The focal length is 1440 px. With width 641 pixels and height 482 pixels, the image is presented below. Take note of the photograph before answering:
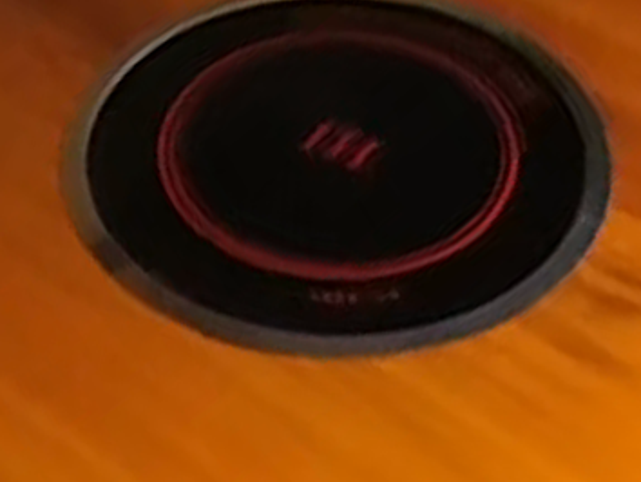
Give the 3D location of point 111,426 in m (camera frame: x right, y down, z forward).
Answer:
(-0.103, 0.092, 0.704)

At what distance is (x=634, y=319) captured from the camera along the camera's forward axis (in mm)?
763

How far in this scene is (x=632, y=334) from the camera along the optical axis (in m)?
0.75

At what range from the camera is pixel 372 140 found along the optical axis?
852 millimetres

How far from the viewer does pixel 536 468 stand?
27.03 inches

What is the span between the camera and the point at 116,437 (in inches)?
27.58

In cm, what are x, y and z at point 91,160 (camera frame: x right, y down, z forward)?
(-13.6, -4.8, 85.2)

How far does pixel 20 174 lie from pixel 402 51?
0.24 meters

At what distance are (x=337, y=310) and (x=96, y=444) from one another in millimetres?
154

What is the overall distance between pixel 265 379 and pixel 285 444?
0.04 meters

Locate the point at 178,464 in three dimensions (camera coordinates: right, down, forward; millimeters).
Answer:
(-69, 108, 690)

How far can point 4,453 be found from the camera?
0.69 m

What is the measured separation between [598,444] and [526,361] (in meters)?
0.06

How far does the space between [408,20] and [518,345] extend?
0.25 m

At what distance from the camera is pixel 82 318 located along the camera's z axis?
2.480 feet

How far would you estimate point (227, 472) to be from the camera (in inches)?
27.13

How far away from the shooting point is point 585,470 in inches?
27.06
